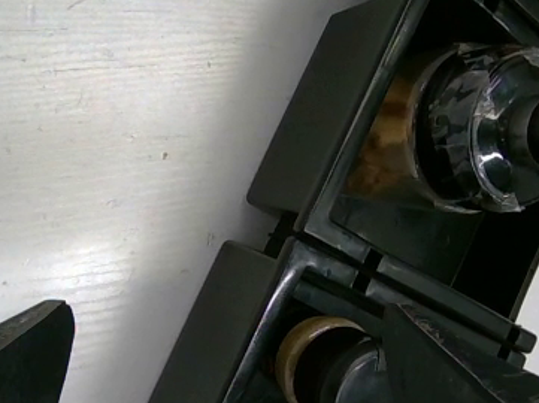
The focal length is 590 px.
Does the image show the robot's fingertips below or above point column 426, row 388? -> above
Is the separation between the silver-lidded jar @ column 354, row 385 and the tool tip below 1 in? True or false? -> false
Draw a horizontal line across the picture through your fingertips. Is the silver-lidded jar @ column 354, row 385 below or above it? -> below
